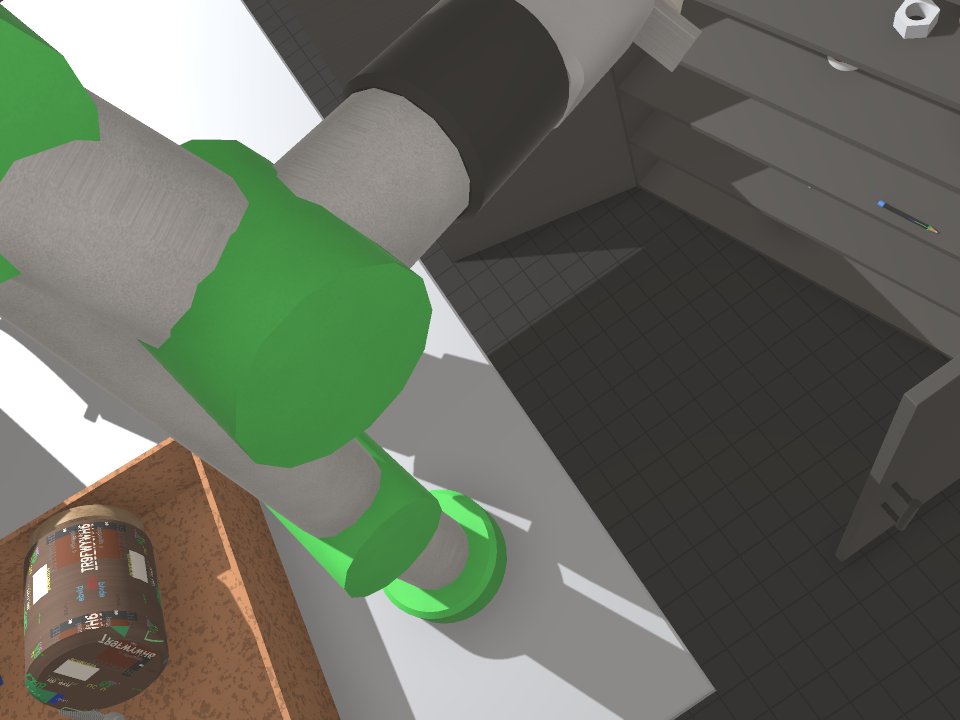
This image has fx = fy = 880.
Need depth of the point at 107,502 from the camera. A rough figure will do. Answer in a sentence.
The distance between the camera and the point at 107,502 comes out to 68 cm.

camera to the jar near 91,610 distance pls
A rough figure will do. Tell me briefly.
The camera depth at the jar near 91,610 is 58 cm.

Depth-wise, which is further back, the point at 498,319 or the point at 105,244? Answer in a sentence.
Of the point at 498,319 and the point at 105,244, the more remote from the camera is the point at 498,319.

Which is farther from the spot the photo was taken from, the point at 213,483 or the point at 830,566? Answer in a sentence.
Between the point at 213,483 and the point at 830,566, the object deeper in the scene is the point at 830,566.

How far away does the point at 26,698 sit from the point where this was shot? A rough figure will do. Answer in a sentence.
Judging by eye, the point at 26,698 is 68 cm from the camera.

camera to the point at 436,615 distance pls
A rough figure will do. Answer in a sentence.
The camera sees the point at 436,615 at a depth of 59 cm.

